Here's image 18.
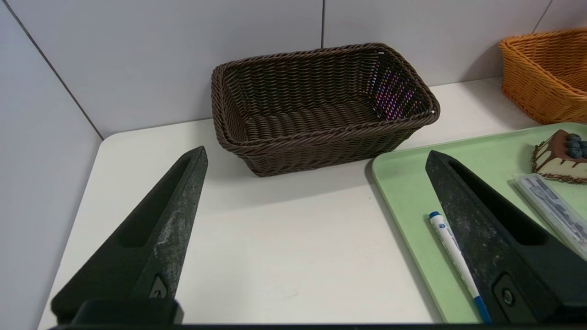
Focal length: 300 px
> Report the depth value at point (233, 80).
473 millimeters
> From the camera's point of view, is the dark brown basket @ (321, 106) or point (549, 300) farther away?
The dark brown basket @ (321, 106)
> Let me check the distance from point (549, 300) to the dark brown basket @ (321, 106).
495 millimeters
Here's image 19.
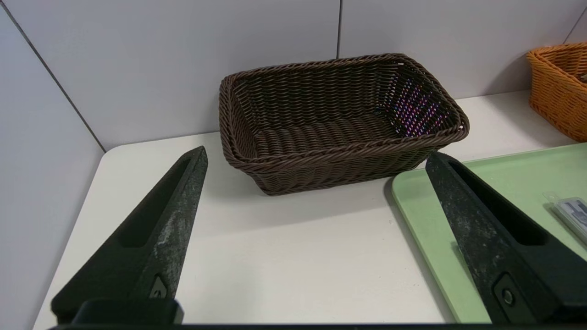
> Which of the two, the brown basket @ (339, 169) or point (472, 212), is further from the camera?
The brown basket @ (339, 169)
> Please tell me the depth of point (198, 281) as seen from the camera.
333 millimeters
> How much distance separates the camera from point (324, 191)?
415 millimeters
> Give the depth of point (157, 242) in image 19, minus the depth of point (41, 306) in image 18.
-261 millimeters
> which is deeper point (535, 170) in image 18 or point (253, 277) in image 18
Point (535, 170) in image 18
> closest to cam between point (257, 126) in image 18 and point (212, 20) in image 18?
Point (212, 20) in image 18
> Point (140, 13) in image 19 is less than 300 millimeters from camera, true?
No
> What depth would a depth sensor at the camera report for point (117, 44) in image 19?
388 millimeters
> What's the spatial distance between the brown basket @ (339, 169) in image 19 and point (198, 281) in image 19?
212 millimeters
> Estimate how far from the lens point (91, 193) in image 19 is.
432 millimeters
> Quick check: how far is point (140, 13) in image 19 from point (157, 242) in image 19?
394 millimeters
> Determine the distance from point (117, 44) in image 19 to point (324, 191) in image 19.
341 millimeters
